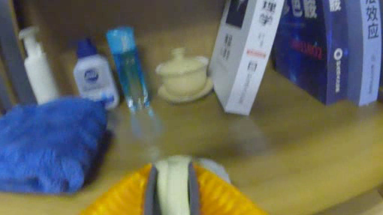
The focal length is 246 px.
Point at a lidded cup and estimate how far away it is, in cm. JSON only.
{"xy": [183, 76], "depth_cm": 34.6}
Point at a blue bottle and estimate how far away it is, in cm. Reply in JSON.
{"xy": [128, 68], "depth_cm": 36.8}
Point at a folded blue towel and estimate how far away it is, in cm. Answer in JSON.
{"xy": [29, 147], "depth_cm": 18.6}
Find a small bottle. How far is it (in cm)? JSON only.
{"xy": [94, 78], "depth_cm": 38.8}
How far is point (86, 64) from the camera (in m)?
0.380
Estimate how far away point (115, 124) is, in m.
0.346
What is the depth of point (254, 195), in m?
0.166
